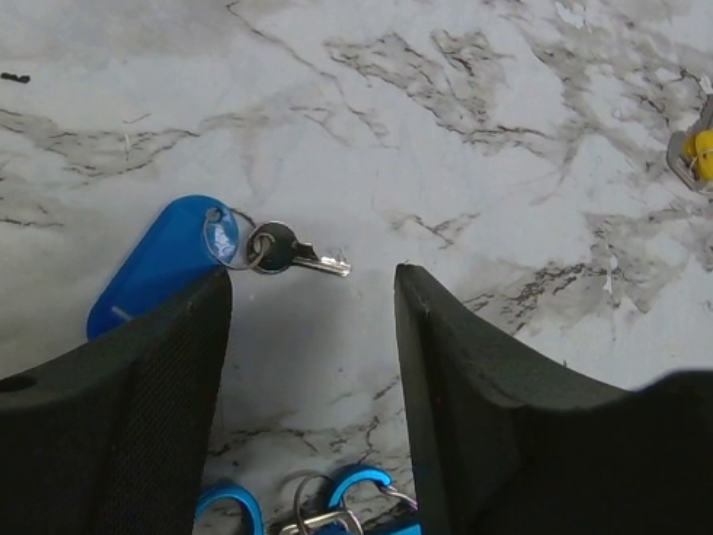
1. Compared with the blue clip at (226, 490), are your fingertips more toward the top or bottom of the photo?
Top
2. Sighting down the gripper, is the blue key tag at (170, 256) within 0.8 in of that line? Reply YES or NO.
NO
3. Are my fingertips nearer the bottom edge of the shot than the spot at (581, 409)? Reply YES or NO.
NO
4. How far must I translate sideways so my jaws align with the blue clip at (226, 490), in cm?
Left: 2.2 cm
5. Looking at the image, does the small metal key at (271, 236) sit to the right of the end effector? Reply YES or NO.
NO
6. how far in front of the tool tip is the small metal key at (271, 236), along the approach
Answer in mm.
15 mm
